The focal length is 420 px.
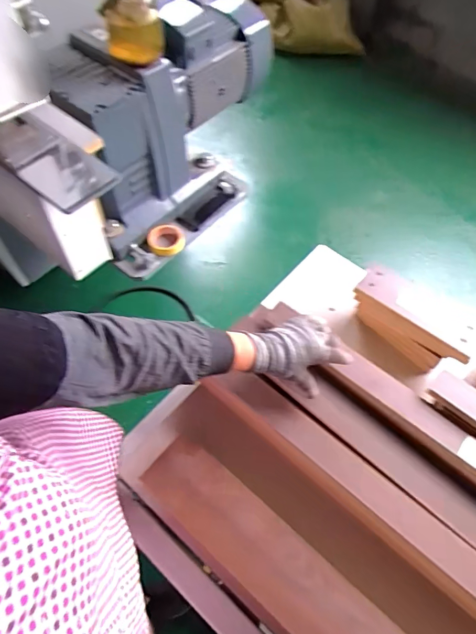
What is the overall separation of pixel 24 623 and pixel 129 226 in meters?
1.009

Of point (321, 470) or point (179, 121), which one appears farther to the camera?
point (179, 121)

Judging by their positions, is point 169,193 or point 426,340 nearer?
point 426,340

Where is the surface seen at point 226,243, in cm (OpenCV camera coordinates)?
(-5.6, -34.7, 197.8)

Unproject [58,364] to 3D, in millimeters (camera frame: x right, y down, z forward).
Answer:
(-155, 41, 363)

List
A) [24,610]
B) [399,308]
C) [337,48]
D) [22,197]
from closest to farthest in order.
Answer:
[24,610] < [399,308] < [22,197] < [337,48]

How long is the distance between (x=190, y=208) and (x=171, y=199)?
0.085 meters

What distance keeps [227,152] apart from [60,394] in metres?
2.152

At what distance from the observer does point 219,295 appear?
1.829 m

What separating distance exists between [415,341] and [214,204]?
77.3cm

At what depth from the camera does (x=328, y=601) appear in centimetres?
56.4

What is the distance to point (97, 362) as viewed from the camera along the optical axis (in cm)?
41.7

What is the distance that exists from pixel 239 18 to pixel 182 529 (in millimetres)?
1246

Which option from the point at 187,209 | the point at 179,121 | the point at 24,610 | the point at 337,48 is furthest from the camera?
the point at 337,48

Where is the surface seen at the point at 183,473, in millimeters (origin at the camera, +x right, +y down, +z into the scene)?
(-84, 240, 643)

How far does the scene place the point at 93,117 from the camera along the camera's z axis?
88.3 centimetres

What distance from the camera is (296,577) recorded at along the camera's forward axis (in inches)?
22.41

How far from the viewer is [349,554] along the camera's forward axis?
616mm

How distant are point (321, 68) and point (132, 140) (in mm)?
1993

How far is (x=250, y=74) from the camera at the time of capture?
43.72 inches

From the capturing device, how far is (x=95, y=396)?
430 mm

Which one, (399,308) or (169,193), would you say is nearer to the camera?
(399,308)

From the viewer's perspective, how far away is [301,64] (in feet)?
8.301
